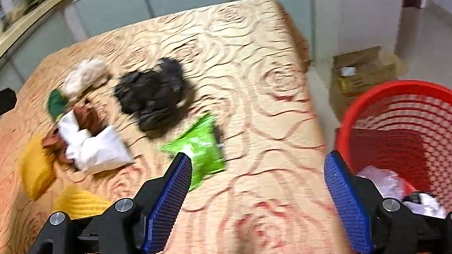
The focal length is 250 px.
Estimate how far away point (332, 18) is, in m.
0.965
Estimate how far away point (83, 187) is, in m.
0.207
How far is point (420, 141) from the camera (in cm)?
29.7
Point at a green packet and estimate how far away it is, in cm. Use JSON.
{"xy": [198, 142], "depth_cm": 20.8}
